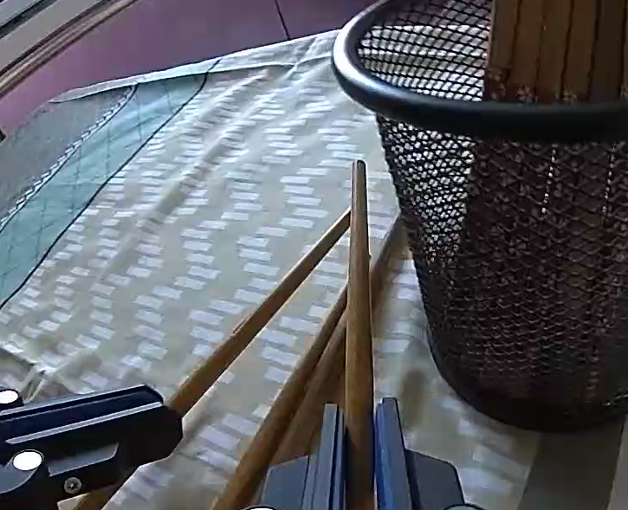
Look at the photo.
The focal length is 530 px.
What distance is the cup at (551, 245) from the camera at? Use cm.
~8.9 cm
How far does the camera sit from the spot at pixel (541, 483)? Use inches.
~4.6 in
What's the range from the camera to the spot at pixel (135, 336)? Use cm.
~20.9 cm
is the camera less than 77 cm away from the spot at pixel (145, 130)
Yes
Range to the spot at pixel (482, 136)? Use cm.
~7.3 cm
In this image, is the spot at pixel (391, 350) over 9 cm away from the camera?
Yes
